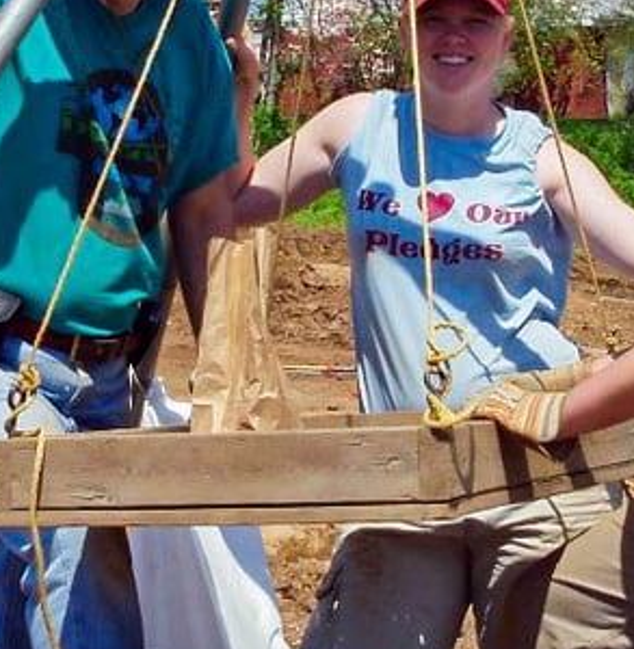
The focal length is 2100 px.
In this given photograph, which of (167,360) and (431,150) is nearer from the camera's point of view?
(431,150)

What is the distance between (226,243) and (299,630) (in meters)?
3.54

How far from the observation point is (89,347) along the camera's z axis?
4.10 m

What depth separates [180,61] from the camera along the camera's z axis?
4.31m

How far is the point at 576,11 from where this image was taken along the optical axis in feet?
98.2

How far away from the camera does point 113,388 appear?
420 cm

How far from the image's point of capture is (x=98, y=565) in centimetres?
393

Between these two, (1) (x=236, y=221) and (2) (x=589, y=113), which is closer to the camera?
(1) (x=236, y=221)

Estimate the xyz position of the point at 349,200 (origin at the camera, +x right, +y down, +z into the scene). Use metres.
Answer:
(0.07, -0.27, 4.49)

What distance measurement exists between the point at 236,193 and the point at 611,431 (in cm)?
108

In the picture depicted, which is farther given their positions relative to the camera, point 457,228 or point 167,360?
point 167,360

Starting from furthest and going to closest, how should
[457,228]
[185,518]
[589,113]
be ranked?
1. [589,113]
2. [457,228]
3. [185,518]

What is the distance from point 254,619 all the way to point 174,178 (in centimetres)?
93

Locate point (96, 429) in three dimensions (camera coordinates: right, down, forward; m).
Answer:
(-0.43, 0.21, 4.18)

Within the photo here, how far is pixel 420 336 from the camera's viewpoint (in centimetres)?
430

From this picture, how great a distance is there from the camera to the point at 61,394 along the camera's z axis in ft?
13.3

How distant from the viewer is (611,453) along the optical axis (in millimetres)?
3940

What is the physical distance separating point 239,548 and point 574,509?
0.70 m

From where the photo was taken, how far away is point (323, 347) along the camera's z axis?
52.7 ft

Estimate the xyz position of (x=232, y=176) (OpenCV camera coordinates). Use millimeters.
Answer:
(-179, -316, 4495)

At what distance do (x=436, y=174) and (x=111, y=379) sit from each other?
81 centimetres

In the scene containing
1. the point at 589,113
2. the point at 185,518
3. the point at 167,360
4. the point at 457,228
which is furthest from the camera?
the point at 589,113

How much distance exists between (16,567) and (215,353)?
22.3 inches
